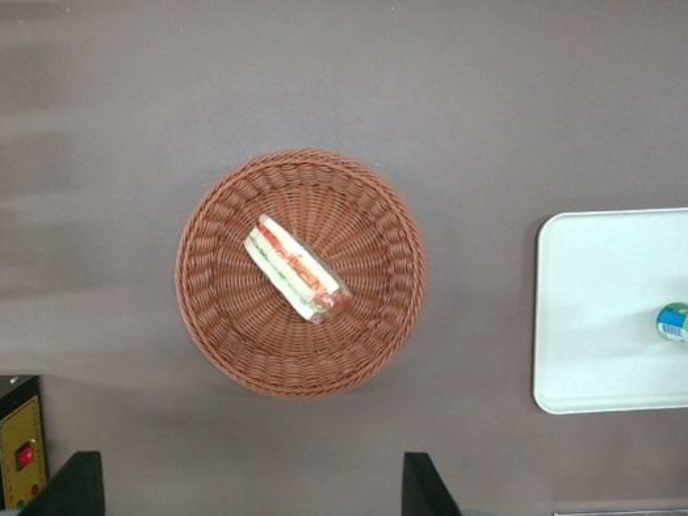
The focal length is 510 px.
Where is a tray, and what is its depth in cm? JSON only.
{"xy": [607, 303], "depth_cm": 63.2}
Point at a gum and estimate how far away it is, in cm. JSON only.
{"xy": [683, 326], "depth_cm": 58.2}
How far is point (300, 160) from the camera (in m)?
0.556
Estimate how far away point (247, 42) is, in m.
0.579
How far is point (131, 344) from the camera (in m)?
0.633
